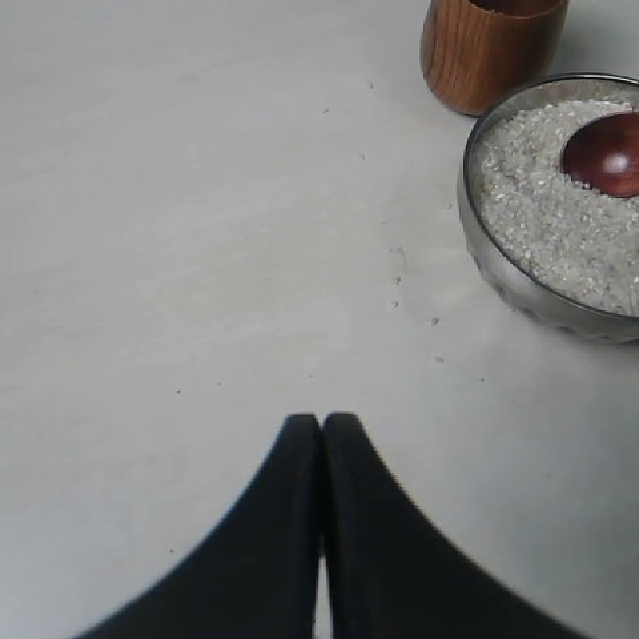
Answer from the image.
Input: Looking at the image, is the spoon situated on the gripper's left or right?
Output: right
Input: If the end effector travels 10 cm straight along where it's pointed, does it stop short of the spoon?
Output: Yes
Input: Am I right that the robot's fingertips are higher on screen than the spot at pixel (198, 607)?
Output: Yes
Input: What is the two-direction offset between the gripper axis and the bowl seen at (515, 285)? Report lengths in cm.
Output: right 8.7 and down 2.7
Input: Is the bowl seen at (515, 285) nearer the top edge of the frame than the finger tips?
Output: Yes
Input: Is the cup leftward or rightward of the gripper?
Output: right
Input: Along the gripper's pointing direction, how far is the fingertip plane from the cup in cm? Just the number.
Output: 27.3
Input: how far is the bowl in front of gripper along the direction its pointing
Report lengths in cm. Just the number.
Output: 16.9
